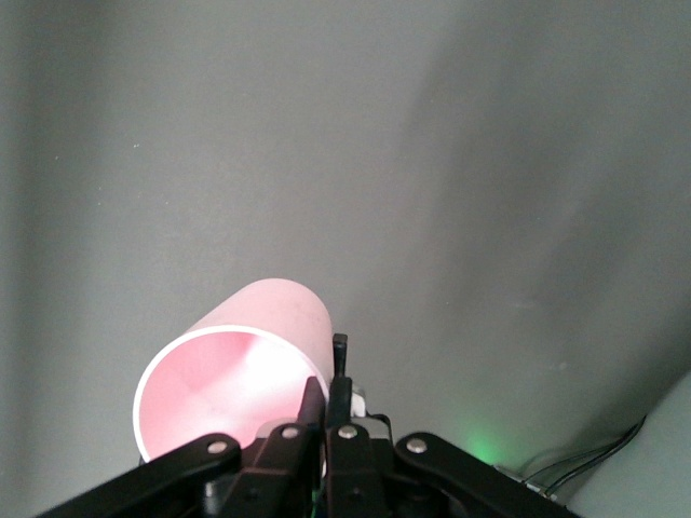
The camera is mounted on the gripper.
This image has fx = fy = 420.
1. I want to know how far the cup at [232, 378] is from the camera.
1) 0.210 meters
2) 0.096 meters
1
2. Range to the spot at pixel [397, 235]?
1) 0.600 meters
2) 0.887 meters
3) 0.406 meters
1
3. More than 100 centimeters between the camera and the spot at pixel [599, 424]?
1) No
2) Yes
1
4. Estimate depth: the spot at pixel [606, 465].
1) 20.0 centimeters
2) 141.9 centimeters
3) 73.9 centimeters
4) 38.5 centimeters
3
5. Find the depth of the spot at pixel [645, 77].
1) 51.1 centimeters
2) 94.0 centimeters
1
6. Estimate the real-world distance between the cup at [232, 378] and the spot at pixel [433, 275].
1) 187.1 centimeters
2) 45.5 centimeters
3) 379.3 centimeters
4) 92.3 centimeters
2
